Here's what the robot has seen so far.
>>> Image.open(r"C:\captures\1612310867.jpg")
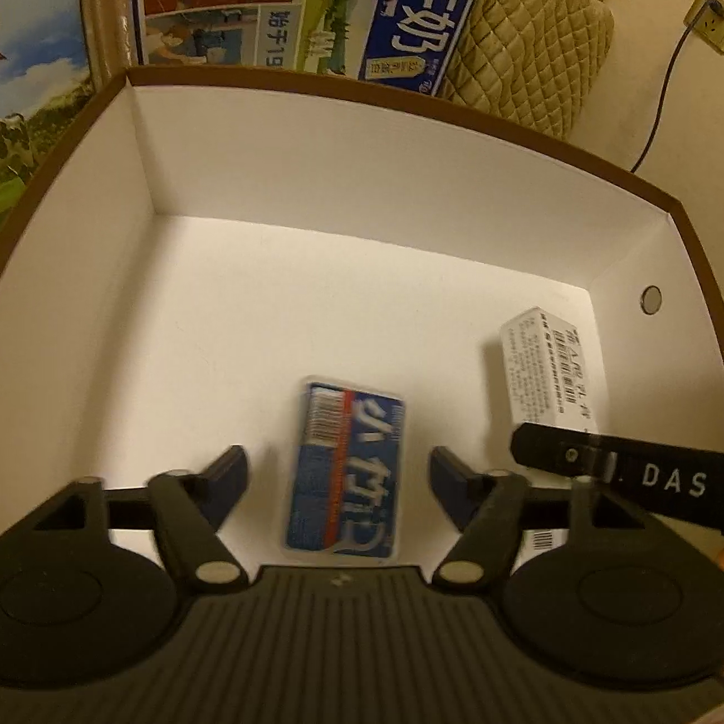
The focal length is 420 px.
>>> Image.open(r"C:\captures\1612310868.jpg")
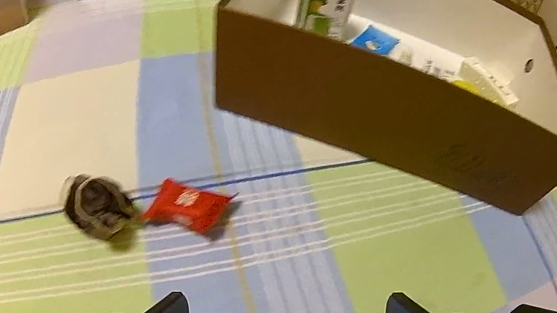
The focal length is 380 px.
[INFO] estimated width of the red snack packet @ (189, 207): 3 cm
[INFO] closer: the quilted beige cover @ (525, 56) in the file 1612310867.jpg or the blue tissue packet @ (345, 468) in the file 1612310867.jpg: the blue tissue packet
